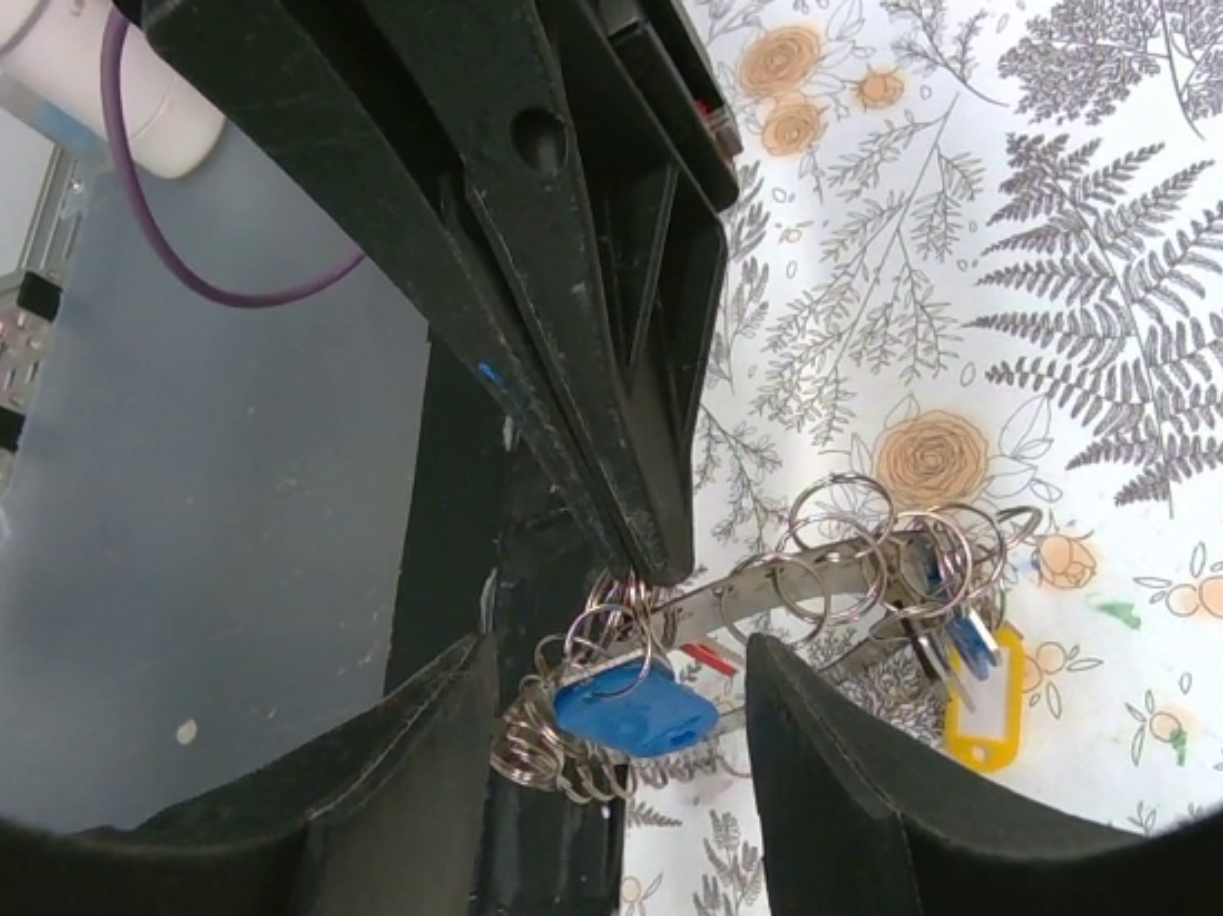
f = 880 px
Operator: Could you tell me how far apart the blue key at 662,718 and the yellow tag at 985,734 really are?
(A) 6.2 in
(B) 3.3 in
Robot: (A)
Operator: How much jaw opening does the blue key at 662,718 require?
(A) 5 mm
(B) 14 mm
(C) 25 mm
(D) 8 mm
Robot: (C)
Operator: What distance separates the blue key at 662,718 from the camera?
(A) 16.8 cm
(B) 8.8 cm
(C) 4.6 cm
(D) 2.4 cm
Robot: (A)
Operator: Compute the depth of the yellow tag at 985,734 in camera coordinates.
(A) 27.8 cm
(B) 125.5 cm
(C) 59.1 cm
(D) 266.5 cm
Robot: (A)
